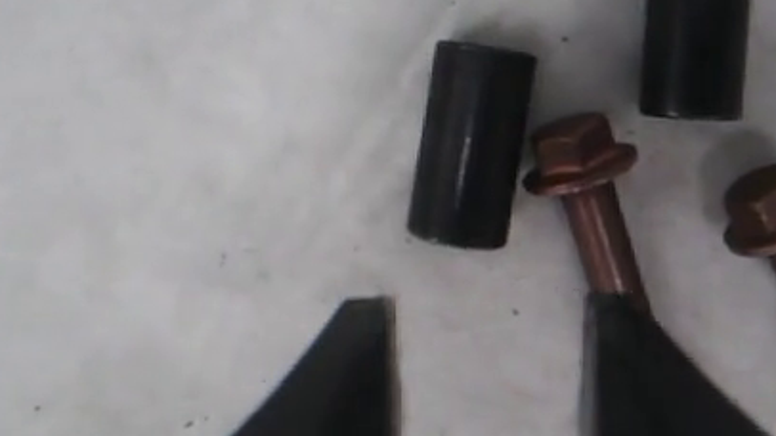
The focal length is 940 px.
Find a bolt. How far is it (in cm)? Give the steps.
Position in the image: (580, 157)
Opposite edges: (575, 116), (590, 284)
Span in pixels = √((590 - 575)² + (284 - 116)²) = 169 px
Real span ≈ 3.1 cm
Depth = focal length · real span / span in pixels = 940 · 3.1 / 169 = 17.2 cm
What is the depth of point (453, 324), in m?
0.18
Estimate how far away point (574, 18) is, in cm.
17.9
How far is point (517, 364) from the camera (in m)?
0.18
